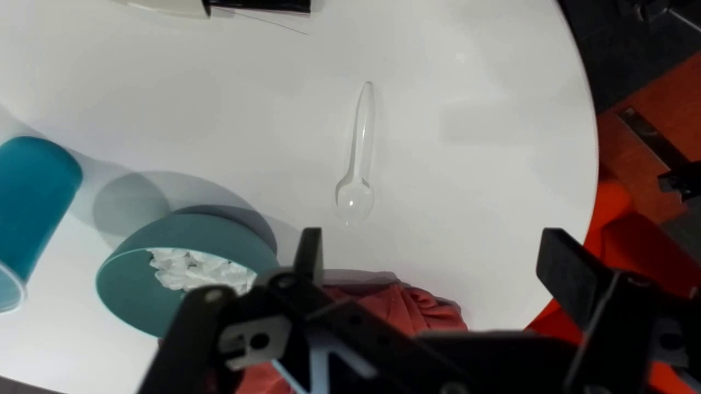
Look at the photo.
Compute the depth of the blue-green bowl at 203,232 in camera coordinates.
approx. 36.0 centimeters

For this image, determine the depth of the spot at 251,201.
approx. 38.2 centimeters

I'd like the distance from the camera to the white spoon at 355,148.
approx. 33.2 centimeters

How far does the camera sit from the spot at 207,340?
approx. 9.1 centimeters

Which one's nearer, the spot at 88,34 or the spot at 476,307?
the spot at 88,34

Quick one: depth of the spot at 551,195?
approx. 36.6 centimeters

